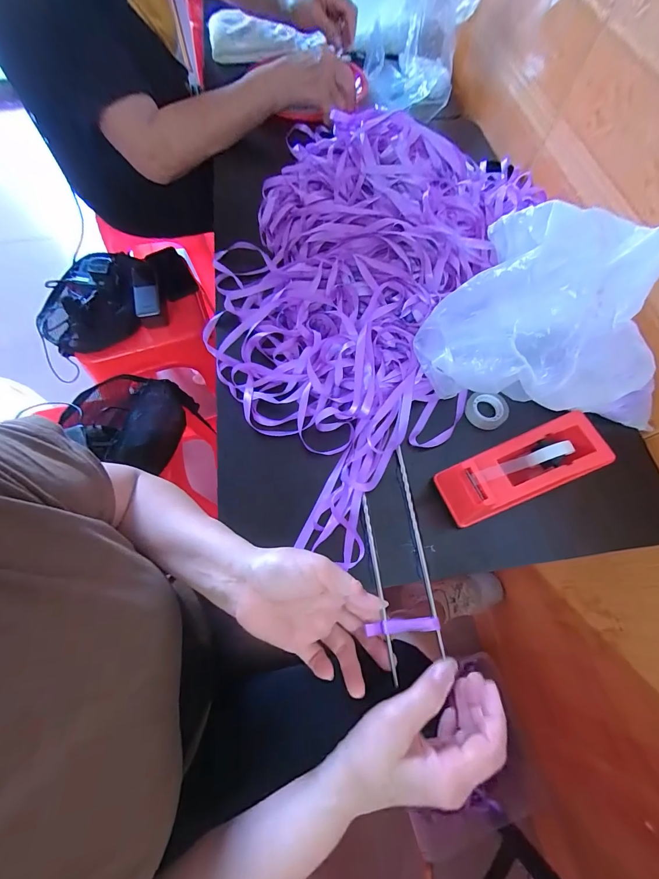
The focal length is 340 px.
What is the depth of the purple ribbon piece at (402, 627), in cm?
31.8
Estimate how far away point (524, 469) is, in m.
0.32
